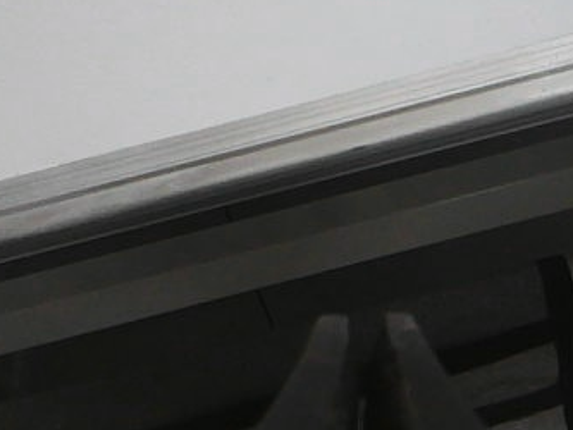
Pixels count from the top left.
How much farther than the spot at (353, 429) is the spot at (190, 281) from the camera? I need it in centimetres. A rough figure will do. Format: JSON Answer: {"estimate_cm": 20}
What distance is the spot at (377, 11) from the camera at? I need it in centimetres. A rough figure will do. Format: JSON Answer: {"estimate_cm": 25}
What distance is the spot at (18, 128) from the camera at? I need it in centimetres. A rough figure will do. Format: JSON Answer: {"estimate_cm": 26}
How much distance separates the camera from the spot at (107, 155)? I need it in centimetres. A rough figure will do. Format: JSON Answer: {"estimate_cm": 25}
What's the distance to the spot at (298, 186) from the camera position? I need it in centimetres. A rough figure will do. Format: JSON Answer: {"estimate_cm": 25}
What's the depth of the spot at (484, 7) in this frame? I need it in centimetres. A rough figure will do. Format: JSON Answer: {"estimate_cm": 24}
